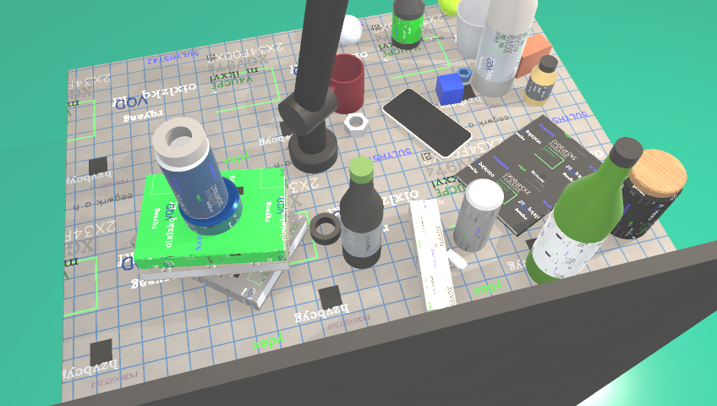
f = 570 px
Out of the box seen at [430, 255] and the bottle seen at [541, 81], the one further from the camera is the bottle.
The depth of point [26, 369] is 150.3 centimeters.
Point [685, 160] has a depth from the camera of 184.4 centimeters.
The depth of point [527, 326] is 64.7 centimeters.
The distance from the can seen at [478, 214] to the bottle seen at [541, 81] is 34.0 centimeters.
The vector from point [527, 326] to point [685, 160] has a length of 150.6 centimeters.
From the camera's viewpoint, the farther of point [307, 119] and point [22, 176] is point [22, 176].
Between the can seen at [478, 214] and point [17, 192], the more distant from the lens is point [17, 192].
